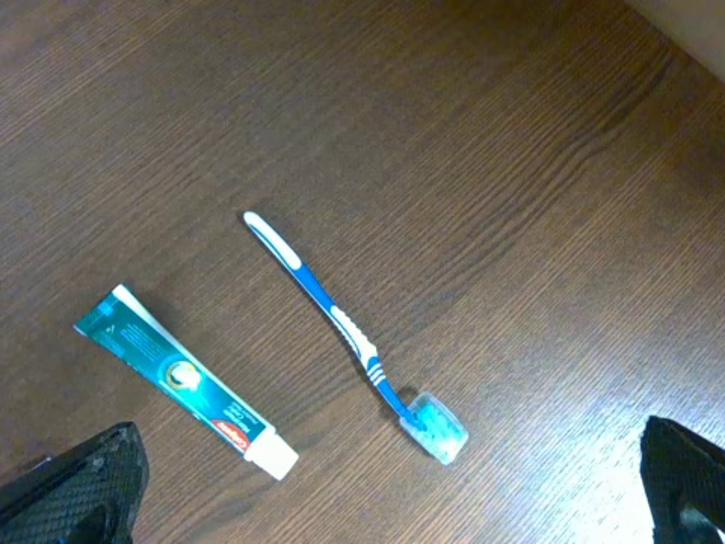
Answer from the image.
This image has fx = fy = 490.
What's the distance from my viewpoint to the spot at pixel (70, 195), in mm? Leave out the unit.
313
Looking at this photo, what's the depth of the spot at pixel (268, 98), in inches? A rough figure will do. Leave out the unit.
13
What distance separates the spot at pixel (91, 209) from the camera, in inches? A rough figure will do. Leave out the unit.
12
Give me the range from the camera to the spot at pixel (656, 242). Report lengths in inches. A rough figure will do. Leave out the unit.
12
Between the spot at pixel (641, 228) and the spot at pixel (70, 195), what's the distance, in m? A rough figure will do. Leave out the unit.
0.37
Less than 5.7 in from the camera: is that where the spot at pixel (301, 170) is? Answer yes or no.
No.
